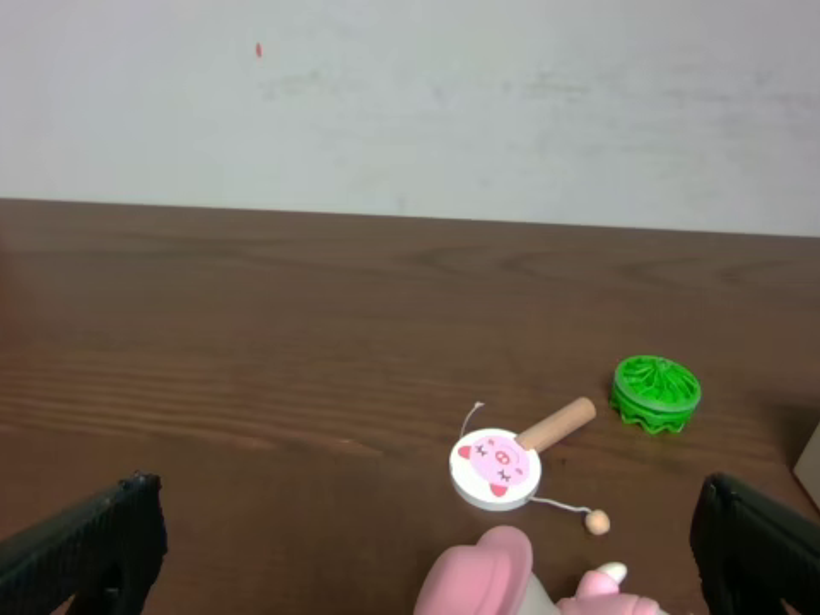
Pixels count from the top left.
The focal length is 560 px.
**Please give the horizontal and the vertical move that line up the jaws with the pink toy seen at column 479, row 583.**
right: 0.8 inches; down: 4.2 inches

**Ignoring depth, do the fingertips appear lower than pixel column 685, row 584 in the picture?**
no

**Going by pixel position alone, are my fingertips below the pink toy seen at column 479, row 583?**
no

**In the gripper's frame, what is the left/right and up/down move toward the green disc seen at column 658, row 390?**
right: 5.7 inches; down: 4.9 inches

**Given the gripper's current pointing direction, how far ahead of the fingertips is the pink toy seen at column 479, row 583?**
2.6 inches

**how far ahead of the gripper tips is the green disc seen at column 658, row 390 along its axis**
8.4 inches

